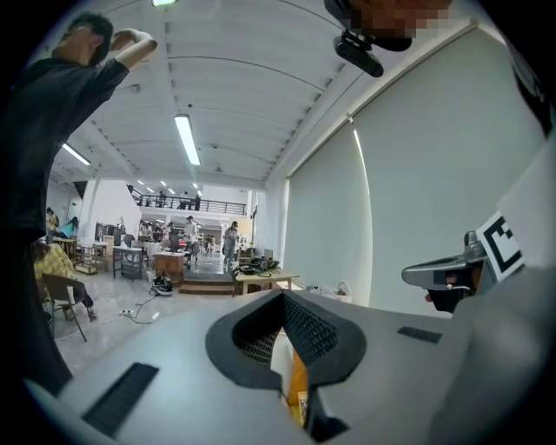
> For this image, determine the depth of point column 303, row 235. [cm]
Maybe 198.3 cm.
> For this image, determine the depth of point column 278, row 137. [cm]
Maybe 192.2 cm.
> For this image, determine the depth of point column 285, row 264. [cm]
Maybe 243.4 cm.
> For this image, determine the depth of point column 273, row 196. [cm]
Maybe 293.6 cm.
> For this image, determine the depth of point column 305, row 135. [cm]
Maybe 165.6 cm.
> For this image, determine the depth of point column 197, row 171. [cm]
Maybe 283.9 cm.
